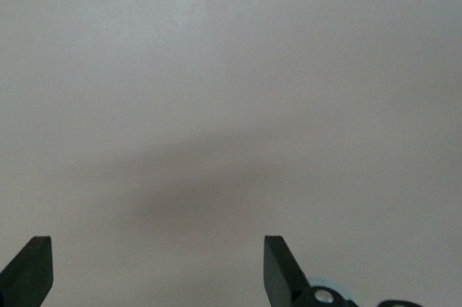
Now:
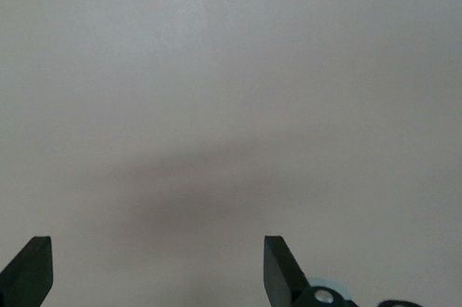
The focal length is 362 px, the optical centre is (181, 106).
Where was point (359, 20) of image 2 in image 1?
[361, 9]
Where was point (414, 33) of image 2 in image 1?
[416, 21]
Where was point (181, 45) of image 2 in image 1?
[181, 37]
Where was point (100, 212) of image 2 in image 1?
[101, 210]
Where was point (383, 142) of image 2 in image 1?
[386, 132]
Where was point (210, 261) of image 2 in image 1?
[214, 256]
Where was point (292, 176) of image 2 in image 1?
[296, 168]
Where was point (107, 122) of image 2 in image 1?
[107, 118]
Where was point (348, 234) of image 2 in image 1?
[352, 225]
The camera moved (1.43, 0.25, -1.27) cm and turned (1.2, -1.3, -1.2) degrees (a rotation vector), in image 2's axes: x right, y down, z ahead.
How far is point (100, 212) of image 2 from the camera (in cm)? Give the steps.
In image 1: (101, 210)
Lens distortion: small
Corrected for the turn = (101, 210) rotated by (-1.2, 1.3, 1.2) degrees = (107, 216)
Disparity in x = 107 - 100 = 7 px, too small to triangulate
Depth ≈ 60.6 cm
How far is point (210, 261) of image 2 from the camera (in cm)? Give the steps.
In image 1: (214, 256)
Lens distortion: small
Corrected for the turn = (214, 256) rotated by (-1.2, 1.3, 1.2) degrees = (219, 266)
Disparity in x = 219 - 210 = 9 px, too small to triangulate
Depth ≈ 60.9 cm
